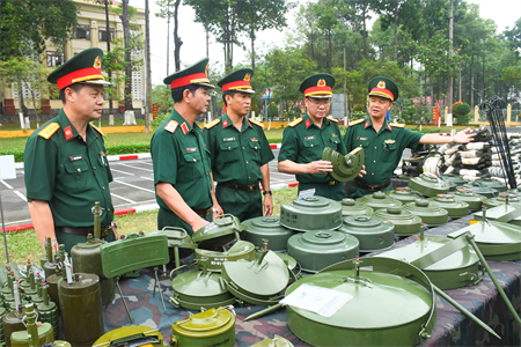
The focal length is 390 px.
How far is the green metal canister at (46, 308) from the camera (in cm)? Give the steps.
Edge pixels: (44, 283), (55, 339)
Real size ≈ 20.3 cm
Size in pixels = √((55 − 44)² + (339 − 283)²) = 57 px
Depth = focal length × real size / size in pixels = 390 × 20.3 / 57 = 138.9 cm
